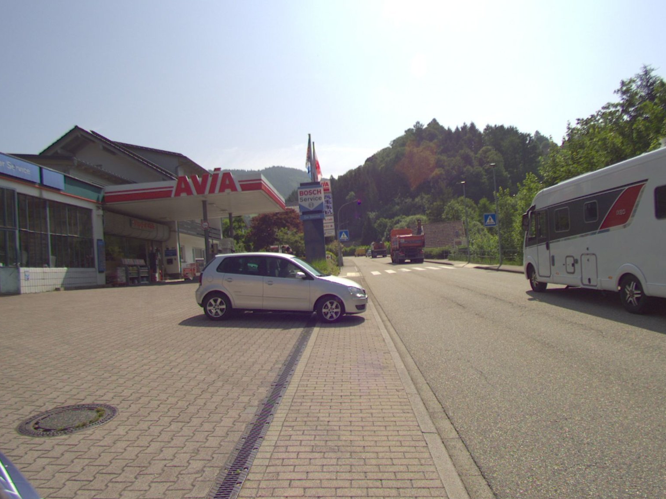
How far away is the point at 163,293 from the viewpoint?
48.3 ft

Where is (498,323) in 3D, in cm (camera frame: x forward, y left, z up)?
(790, -305, -133)

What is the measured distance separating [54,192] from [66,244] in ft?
7.13

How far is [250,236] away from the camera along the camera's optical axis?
54.7 metres

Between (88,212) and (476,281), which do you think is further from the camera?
(88,212)

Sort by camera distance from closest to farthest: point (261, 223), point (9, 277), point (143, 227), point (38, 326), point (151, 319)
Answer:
1. point (38, 326)
2. point (151, 319)
3. point (9, 277)
4. point (143, 227)
5. point (261, 223)

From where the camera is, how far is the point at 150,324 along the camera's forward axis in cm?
906

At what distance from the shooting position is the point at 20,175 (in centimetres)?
1609

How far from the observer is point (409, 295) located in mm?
14644

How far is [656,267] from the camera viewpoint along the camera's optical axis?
7.02 meters

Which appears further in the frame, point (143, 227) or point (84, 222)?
point (143, 227)

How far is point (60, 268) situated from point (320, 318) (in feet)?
57.6

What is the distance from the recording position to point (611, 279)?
8269 mm

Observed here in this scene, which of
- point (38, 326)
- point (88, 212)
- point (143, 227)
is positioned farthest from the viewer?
point (143, 227)

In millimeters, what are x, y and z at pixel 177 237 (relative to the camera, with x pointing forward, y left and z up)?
(29552, 10486, 798)

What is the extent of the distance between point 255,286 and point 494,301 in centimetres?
594

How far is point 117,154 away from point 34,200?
32.0 ft

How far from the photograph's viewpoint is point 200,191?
21.2 m

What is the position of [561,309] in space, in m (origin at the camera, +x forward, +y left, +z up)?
(8.69, -4.64, -1.19)

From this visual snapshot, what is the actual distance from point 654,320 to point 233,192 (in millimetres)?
17911

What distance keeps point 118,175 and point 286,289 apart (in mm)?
25216

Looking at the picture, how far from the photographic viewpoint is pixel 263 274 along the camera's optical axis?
934 cm

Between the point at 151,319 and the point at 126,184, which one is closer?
the point at 151,319
